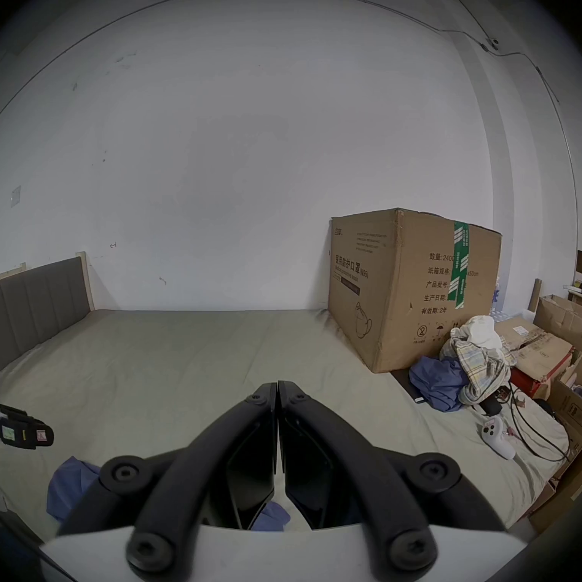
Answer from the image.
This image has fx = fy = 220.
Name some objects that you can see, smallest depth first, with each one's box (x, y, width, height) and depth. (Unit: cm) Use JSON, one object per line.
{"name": "blue cloth", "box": [409, 357, 60, 55], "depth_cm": 45.3}
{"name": "large cardboard box", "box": [328, 209, 173, 163], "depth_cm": 53.7}

